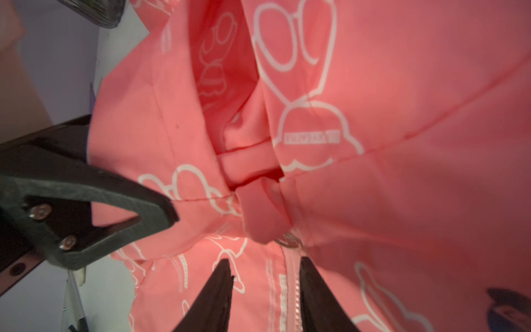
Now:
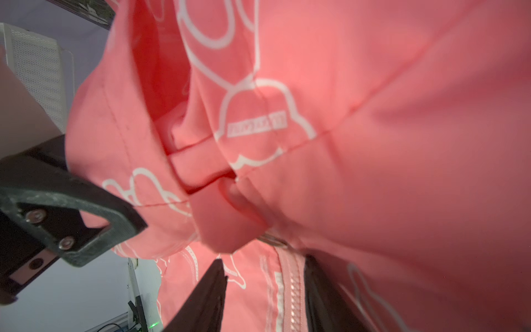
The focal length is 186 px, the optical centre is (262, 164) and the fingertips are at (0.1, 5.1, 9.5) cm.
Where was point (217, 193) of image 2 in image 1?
[261, 189]
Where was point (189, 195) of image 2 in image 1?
[231, 191]
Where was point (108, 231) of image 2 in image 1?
[131, 227]
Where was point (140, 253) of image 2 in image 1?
[147, 253]
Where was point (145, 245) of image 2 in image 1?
[162, 243]
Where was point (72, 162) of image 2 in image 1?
[94, 156]
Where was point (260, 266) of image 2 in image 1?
[266, 269]
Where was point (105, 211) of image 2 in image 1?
[142, 204]
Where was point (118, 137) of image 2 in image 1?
[163, 134]
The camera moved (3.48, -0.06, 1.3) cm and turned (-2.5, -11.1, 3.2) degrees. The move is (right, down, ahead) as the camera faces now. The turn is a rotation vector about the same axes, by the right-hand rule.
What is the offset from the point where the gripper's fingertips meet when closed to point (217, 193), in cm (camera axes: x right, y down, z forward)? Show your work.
Match in image 1: (261, 189)
Lens distortion: small
Without the rotation = (261, 189) rotated by (2.5, 11.1, -3.2) degrees = (299, 180)
Parallax in x = 299 - 217 = 82 px
Pixels from centre = 299 - 262 = 37 px
Depth = (focal length * move right - pixels from centre * move ahead) / parallax = (186 * 3.48 - 37 * 1.3) / 82 = (647.28 - 48.1) / 82 = 599.18 / 82 = 7.3 cm
Right of the camera = (x - centre x) * depth / focal length = (217 - 262) * 7.3 / 186 = -1.8 cm
Down from the camera = (y - centre y) * depth / focal length = (193 - 164) * 7.3 / 186 = 1.1 cm
From the fingertips = (right, down, depth) - fingertips = (-1.8, 1.1, 7.3) - (0.1, 5.1, 9.5) = (-1.9, -4.0, -2.2) cm
Would closing now pinch that exact spot? no
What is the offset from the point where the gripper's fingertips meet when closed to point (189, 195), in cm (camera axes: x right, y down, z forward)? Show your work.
Match in image 1: (231, 191)
Lens distortion: small
Without the rotation = (231, 191) rotated by (2.5, 11.1, -3.2) degrees = (269, 183)
Parallax in x = 269 - 189 = 80 px
Pixels from centre = 269 - 262 = 7 px
Depth = (focal length * move right - pixels from centre * move ahead) / parallax = (186 * 3.48 - 7 * 1.3) / 80 = (647.28 - 9.1) / 80 = 638.18 / 80 = 8.0 cm
Right of the camera = (x - centre x) * depth / focal length = (189 - 262) * 8.0 / 186 = -3.1 cm
Down from the camera = (y - centre y) * depth / focal length = (195 - 164) * 8.0 / 186 = 1.3 cm
From the fingertips = (right, down, depth) - fingertips = (-3.1, 1.3, 8.0) - (0.1, 5.1, 9.5) = (-3.2, -3.8, -1.5) cm
Would closing now pinch that exact spot? no
